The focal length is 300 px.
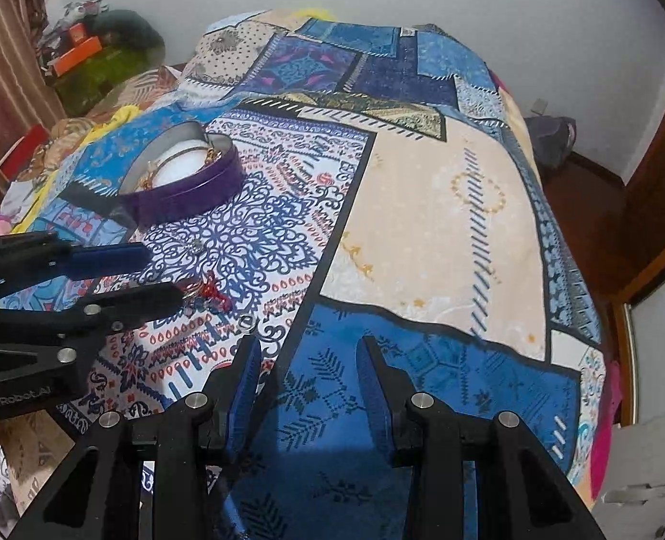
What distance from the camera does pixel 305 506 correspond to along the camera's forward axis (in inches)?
3.31

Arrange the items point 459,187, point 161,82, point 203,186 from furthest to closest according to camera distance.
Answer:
point 161,82 > point 459,187 > point 203,186

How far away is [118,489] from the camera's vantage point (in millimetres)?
37

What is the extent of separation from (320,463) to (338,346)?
0.059 meters

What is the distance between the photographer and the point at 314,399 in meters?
0.120

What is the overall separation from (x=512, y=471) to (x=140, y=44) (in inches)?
78.74

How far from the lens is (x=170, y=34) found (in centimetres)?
108.2

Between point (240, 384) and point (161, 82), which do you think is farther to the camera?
point (161, 82)

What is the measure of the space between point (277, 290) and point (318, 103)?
24.0 cm

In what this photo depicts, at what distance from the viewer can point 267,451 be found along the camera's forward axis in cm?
10.0

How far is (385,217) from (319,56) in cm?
48.4

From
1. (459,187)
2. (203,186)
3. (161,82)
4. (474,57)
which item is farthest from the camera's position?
(161,82)

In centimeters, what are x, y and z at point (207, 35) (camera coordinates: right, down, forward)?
(-29.0, -58.5, 51.1)

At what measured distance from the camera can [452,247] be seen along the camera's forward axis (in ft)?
0.644

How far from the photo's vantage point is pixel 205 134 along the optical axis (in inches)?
8.67

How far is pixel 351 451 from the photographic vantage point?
10.2 cm

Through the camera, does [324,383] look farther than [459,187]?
No

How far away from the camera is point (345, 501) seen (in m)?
0.087

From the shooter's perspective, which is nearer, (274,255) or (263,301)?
(263,301)

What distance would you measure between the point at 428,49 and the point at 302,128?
52.0 cm

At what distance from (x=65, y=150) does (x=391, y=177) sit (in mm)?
972

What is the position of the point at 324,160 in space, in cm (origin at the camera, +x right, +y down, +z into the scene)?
(-0.6, -9.3, 24.2)

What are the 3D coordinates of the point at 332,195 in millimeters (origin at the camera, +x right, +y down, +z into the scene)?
(1, -55, 218)
